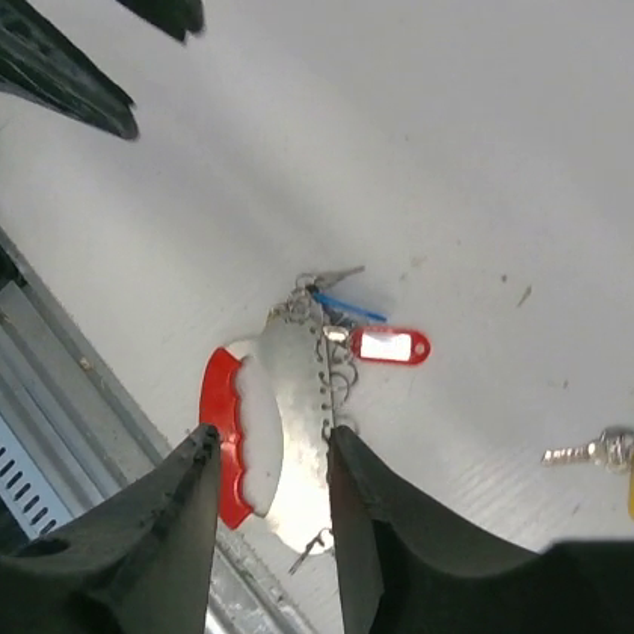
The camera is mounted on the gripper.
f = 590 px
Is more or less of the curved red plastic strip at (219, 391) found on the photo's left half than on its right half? more
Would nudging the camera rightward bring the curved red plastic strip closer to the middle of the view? no
